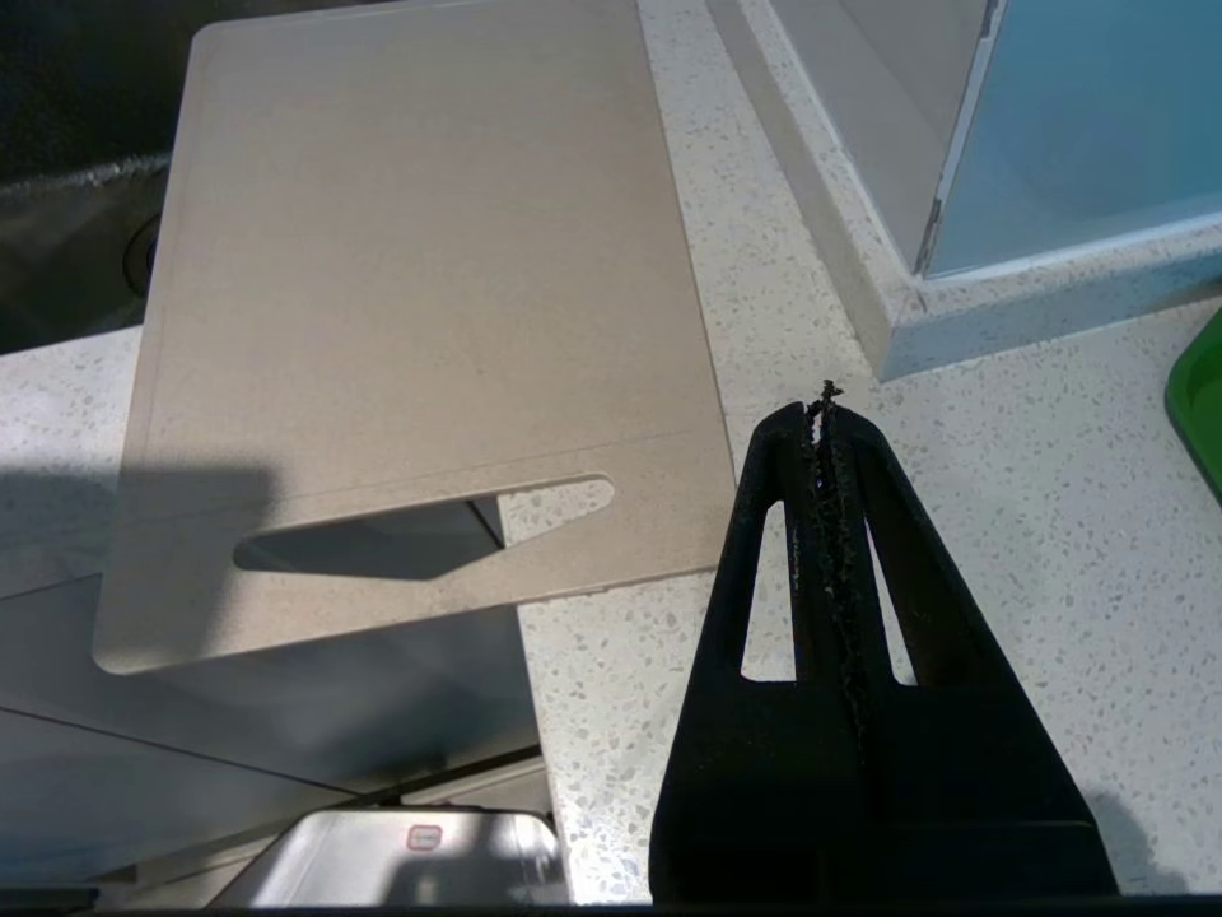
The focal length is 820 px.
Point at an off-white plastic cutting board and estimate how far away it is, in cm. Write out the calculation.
Position in the image: (425, 339)
Edges: (141, 354), (687, 257)
Size in the image = √((687 - 141)² + (354 - 257)²) = 555 px
True size ≈ 26.6 cm
Depth = focal length × true size / size in the image = 820 × 26.6 / 555 = 39.3 cm
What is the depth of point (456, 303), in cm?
39.4
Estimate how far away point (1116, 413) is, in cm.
35.4
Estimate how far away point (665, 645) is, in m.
0.31
